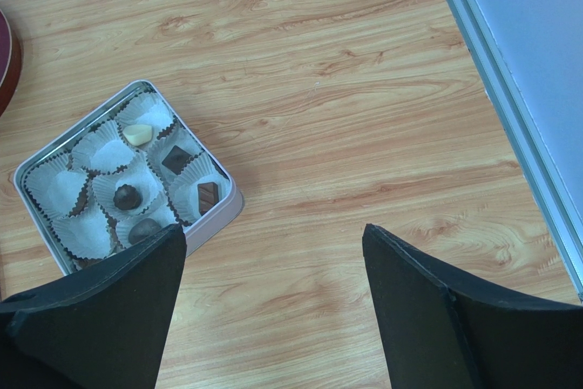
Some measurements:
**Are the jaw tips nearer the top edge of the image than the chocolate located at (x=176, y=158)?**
no

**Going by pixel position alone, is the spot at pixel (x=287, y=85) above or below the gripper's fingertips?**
above

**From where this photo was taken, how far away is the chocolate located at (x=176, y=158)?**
392 millimetres

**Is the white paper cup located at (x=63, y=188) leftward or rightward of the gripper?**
left

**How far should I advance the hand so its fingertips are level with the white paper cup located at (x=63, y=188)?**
170 millimetres

